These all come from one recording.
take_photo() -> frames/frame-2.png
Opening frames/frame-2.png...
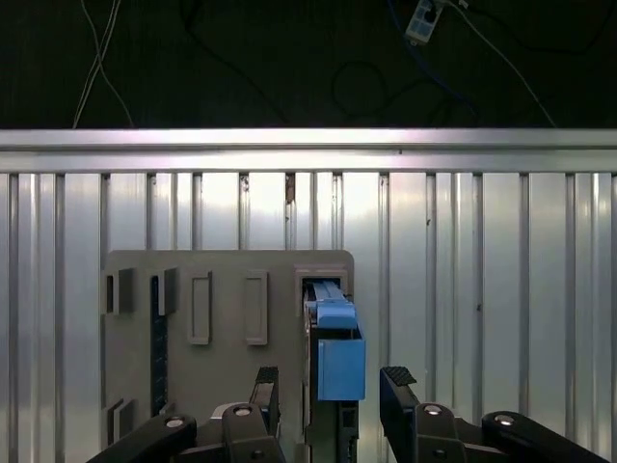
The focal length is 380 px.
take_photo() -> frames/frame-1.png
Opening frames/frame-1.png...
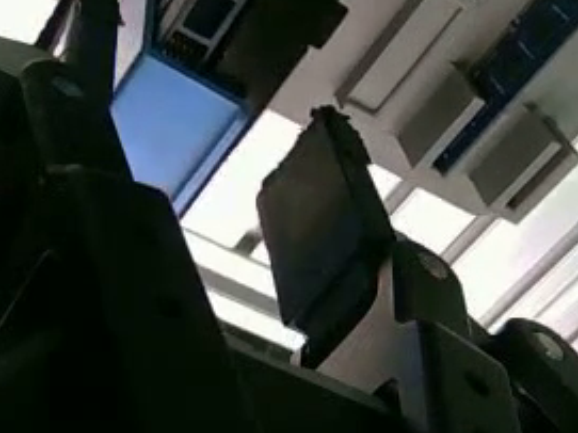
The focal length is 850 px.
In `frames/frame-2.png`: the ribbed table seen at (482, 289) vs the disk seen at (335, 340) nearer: disk
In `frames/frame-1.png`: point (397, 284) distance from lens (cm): 12
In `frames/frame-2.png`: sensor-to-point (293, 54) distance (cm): 113
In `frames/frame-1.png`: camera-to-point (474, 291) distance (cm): 40
